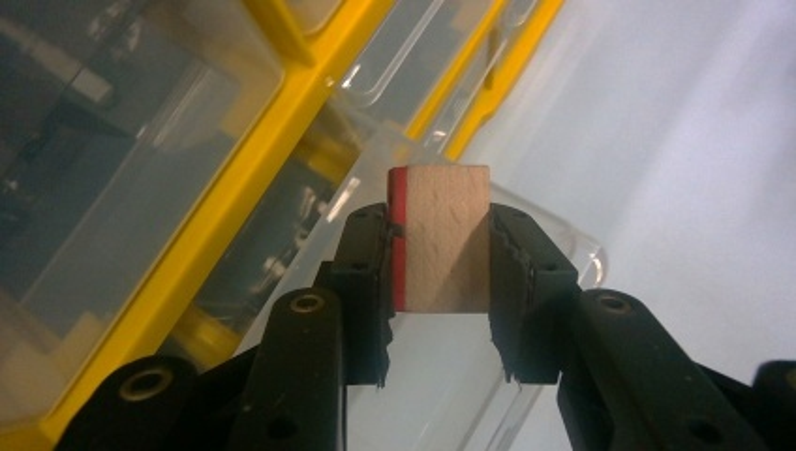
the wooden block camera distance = 0.085 m.
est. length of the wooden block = 0.030 m.
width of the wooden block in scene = 0.019 m.
